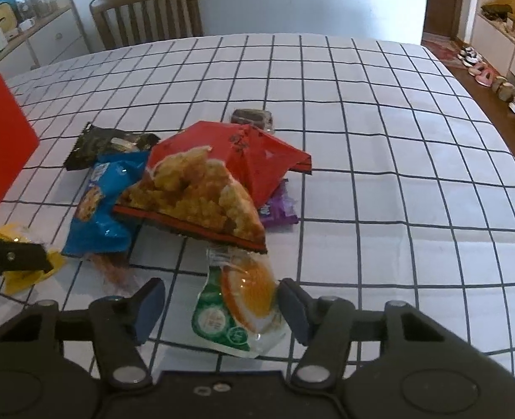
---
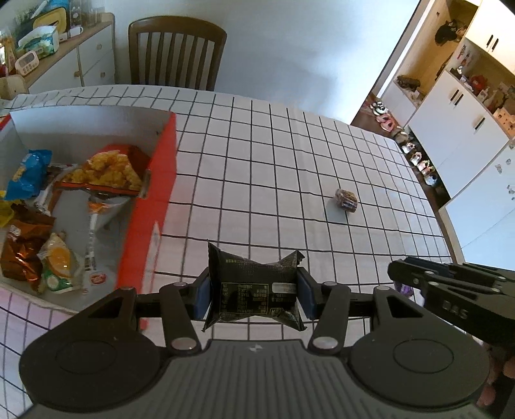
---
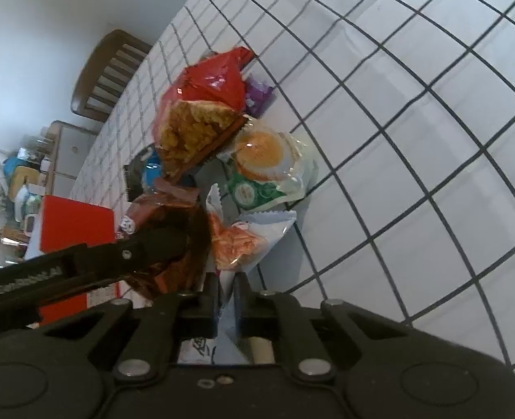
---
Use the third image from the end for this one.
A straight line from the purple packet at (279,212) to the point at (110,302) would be 139 mm long.
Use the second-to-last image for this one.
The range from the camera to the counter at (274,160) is 377 mm.
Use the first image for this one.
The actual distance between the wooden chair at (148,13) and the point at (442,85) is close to 984 mm.
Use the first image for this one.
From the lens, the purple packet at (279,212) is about 207 mm away.
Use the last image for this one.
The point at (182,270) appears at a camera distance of 175 mm.
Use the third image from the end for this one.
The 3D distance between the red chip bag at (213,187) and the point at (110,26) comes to 1139 mm.
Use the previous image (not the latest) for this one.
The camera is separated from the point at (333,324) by 68 mm.
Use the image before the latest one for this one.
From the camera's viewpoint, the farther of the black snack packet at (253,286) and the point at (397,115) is the point at (397,115).
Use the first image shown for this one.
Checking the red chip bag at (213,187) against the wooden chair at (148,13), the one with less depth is the red chip bag.
